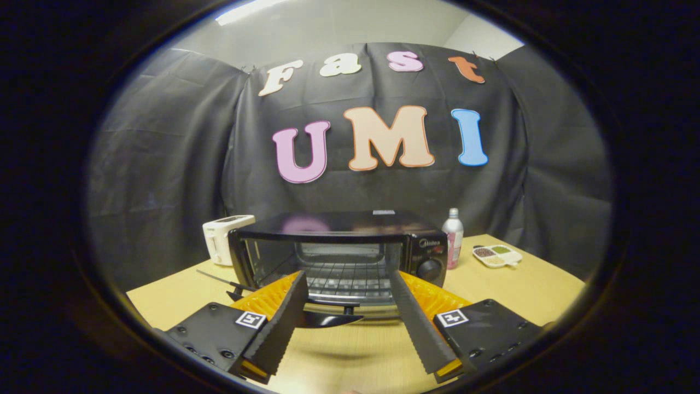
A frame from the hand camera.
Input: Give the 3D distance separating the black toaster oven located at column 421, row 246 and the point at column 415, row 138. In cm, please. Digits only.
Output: 59.4
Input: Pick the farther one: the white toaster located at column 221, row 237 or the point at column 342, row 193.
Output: point at column 342, row 193
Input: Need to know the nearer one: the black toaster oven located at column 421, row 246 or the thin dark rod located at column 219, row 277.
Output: black toaster oven
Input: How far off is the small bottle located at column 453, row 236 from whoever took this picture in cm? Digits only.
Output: 42.5
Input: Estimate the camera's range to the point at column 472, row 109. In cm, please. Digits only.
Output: 57.4
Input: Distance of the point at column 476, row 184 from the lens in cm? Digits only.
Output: 64.0
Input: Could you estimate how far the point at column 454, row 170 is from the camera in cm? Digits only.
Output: 64.4
